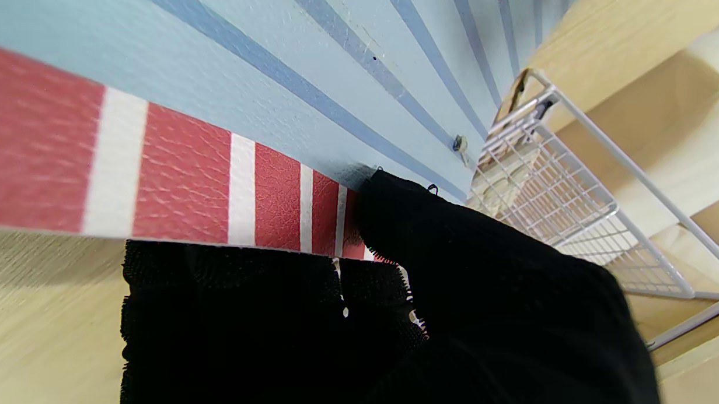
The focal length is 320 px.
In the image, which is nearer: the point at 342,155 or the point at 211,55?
the point at 211,55

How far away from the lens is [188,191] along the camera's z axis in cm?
6.3

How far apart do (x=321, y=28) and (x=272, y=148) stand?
0.034 metres

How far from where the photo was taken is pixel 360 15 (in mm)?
90

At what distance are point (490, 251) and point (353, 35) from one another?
70mm

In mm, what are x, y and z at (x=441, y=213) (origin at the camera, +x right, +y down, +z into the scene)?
(19, 3, 76)

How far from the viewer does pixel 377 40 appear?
10.0cm

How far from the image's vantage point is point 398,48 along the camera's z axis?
110mm

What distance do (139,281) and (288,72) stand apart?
0.073m

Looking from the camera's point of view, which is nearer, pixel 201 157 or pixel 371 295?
pixel 201 157

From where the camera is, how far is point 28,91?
0.043 m

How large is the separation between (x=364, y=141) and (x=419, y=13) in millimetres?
47

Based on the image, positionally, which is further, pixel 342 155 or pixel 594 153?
pixel 594 153

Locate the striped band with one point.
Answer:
(176,188)

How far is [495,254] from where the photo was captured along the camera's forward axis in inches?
2.53

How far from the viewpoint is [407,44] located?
0.367 feet

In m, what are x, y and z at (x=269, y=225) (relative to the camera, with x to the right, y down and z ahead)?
(-0.022, 0.006, 0.079)

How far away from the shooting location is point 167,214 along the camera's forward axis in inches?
2.34
